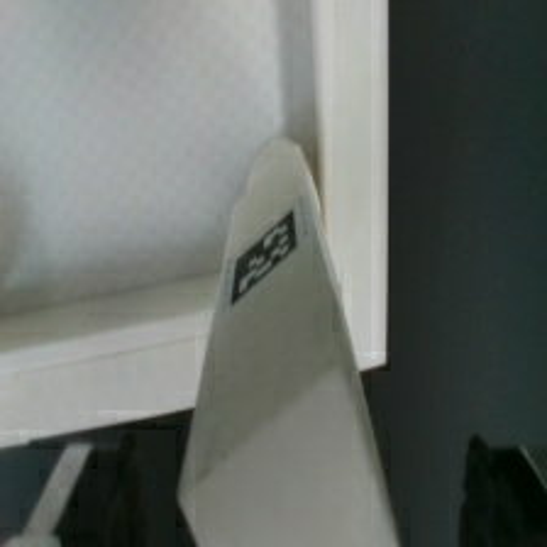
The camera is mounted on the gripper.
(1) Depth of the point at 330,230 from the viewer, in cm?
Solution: 16.9 centimetres
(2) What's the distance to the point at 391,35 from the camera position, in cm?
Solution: 18.0 centimetres
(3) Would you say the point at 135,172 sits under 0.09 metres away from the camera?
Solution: no
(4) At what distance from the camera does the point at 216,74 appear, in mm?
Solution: 179 millimetres
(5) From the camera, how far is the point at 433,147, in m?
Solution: 0.192 metres
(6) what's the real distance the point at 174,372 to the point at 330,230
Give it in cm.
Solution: 8.1 centimetres
